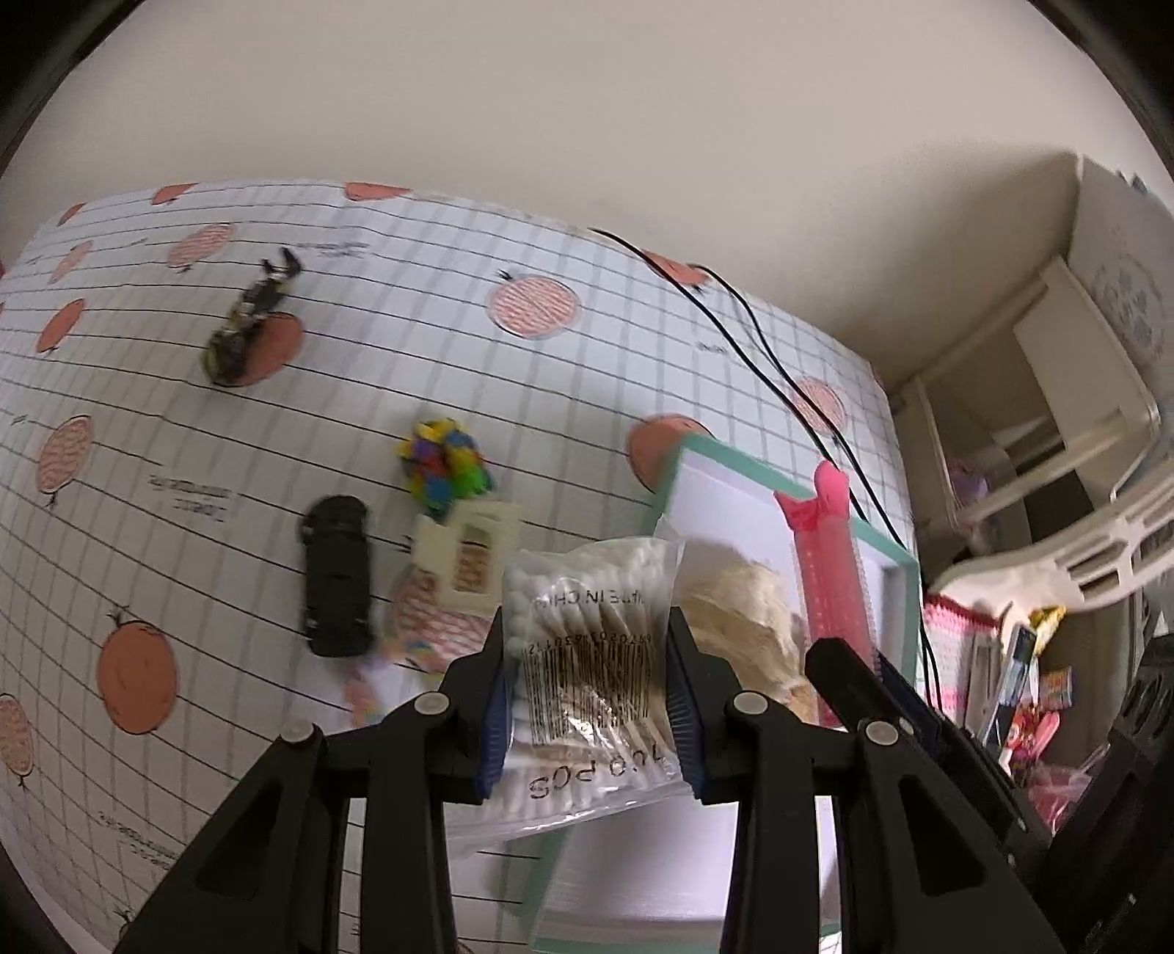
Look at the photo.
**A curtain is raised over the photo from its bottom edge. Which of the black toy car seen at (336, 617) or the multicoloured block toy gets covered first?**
the black toy car

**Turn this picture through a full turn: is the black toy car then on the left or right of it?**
left

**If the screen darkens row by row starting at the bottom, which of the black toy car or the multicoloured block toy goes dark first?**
the black toy car

